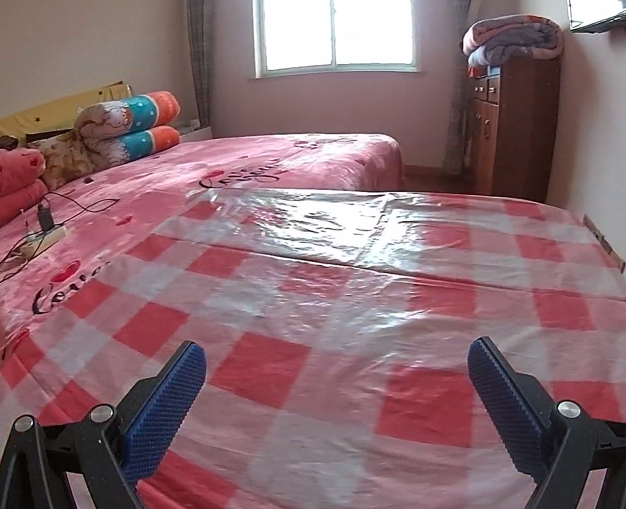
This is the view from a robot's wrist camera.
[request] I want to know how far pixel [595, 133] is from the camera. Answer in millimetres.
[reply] The depth is 759 mm.
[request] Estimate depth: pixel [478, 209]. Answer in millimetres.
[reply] Maybe 399 mm.
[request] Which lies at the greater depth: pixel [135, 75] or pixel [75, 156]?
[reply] Pixel [135, 75] is deeper.
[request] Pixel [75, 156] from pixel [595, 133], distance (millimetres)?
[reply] roughly 2549 mm
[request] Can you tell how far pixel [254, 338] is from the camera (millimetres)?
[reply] Somewhere near 237 mm.
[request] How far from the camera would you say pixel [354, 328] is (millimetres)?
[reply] Roughly 237 mm from the viewpoint.
